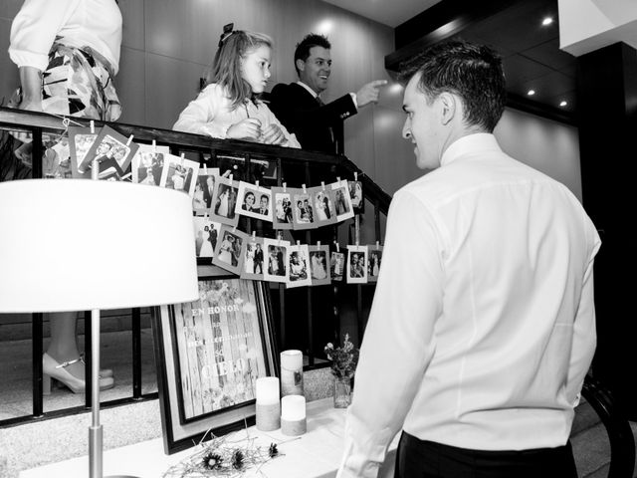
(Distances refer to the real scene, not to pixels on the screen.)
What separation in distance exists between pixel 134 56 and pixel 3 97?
101cm

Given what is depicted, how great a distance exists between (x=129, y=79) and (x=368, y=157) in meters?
2.53

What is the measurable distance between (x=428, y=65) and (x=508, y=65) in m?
5.21

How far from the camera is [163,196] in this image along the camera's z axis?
982 millimetres

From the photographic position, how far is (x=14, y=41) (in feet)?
5.36

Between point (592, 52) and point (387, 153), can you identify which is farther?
point (387, 153)

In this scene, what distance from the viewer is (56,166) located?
152cm

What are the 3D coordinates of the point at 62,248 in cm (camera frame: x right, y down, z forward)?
(-46, 2, 85)

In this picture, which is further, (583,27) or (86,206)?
(583,27)

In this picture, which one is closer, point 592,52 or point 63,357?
point 63,357

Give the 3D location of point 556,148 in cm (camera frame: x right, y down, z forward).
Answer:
(395, -149, 781)

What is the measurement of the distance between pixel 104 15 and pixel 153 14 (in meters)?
2.29

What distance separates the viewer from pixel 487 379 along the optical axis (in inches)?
34.5

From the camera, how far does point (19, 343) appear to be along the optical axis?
2.98 metres

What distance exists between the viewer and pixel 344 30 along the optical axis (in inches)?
198

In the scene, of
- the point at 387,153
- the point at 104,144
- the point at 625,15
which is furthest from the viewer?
the point at 387,153

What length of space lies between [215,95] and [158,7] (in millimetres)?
2371

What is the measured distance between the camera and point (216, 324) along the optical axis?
1.55m

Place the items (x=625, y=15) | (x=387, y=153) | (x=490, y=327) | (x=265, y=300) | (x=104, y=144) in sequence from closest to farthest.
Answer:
(x=490, y=327) → (x=104, y=144) → (x=265, y=300) → (x=625, y=15) → (x=387, y=153)

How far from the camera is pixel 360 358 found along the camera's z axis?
93 centimetres

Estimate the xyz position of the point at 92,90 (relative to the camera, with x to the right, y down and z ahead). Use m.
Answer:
(-0.86, -0.56, 1.78)

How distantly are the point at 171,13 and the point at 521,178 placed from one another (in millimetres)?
3883

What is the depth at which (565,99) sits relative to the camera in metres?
6.94
